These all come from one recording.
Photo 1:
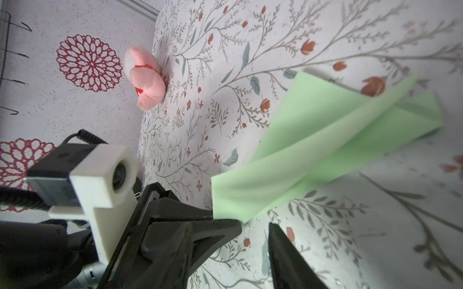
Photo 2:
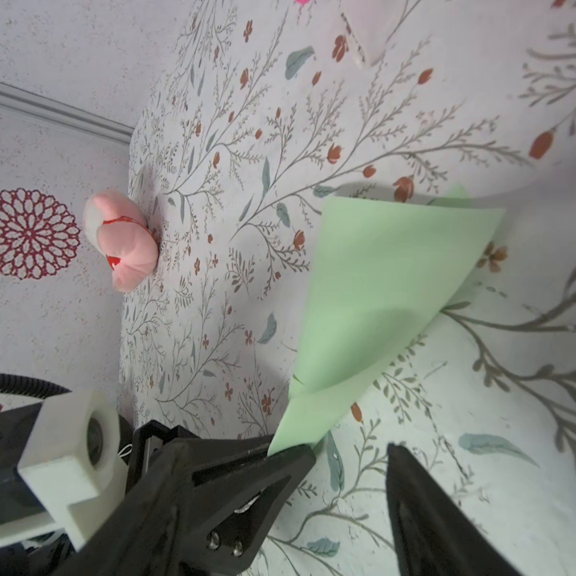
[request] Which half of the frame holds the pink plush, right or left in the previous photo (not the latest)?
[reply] left
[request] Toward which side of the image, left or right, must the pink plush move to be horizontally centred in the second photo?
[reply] right
